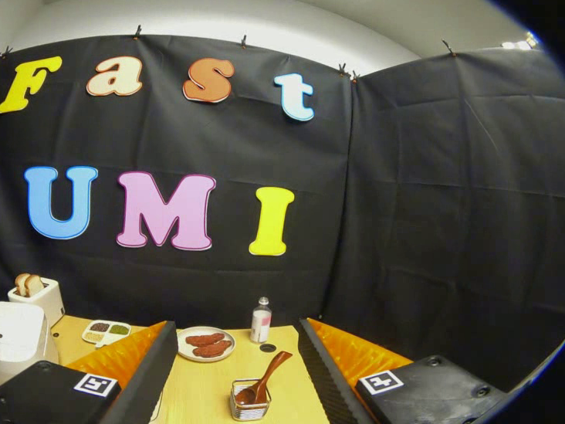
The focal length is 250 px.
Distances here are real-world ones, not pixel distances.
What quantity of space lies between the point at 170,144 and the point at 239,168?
0.285 metres

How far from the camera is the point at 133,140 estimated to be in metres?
0.766

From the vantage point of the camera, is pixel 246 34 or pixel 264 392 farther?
pixel 246 34

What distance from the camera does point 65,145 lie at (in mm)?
634

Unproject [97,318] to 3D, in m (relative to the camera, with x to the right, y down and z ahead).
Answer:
(-0.739, 0.514, 0.718)

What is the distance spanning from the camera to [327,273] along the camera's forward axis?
1116 millimetres

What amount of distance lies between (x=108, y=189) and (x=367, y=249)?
1.064m

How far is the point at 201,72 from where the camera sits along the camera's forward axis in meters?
0.859

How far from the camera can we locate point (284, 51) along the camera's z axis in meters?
1.083

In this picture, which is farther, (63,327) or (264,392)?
(63,327)

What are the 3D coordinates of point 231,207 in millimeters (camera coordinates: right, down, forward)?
(-193, -20, 920)

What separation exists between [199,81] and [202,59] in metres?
0.147

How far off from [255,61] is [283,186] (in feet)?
2.274

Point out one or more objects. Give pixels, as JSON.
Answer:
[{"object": "clear container", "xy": [155, 417]}, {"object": "cooker", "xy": [5, 340]}, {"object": "wire chopstick holder", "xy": [251, 403]}]

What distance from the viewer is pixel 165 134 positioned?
803mm

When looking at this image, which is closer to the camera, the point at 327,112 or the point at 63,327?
the point at 63,327

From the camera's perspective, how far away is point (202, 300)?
0.885 m

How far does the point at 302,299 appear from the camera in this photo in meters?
1.066
